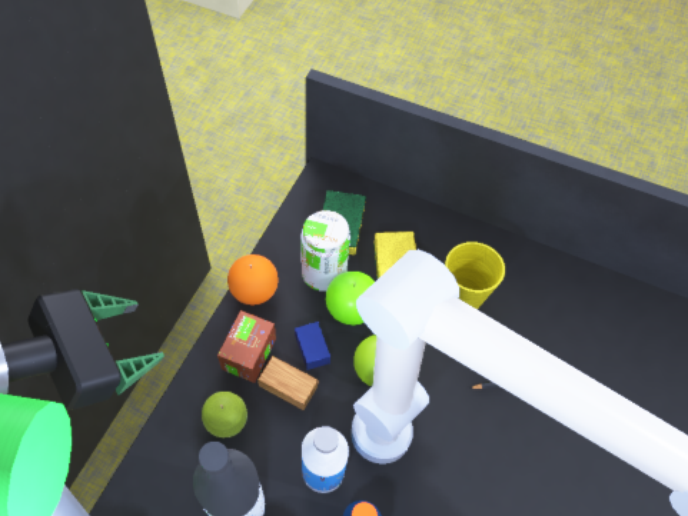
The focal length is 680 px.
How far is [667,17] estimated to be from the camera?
2.46 meters

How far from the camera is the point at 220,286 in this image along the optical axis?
1.88 meters

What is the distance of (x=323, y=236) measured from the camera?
100.2cm

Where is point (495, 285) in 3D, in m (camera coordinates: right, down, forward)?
(0.211, 0.040, 1.007)

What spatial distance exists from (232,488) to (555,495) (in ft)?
1.57

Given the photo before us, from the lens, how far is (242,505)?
2.451ft

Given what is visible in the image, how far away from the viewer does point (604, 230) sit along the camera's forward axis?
1087mm

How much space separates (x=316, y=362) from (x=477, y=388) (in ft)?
0.78

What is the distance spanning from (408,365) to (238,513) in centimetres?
26.2

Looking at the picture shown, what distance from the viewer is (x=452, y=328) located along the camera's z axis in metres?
0.63

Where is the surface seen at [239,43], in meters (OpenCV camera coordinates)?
(-0.363, -0.739, 2.358)

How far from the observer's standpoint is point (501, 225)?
1177 millimetres

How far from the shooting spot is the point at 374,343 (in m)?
0.99

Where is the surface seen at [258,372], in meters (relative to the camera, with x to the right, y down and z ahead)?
(-0.130, 0.173, 1.017)

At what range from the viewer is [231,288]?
1.05 m
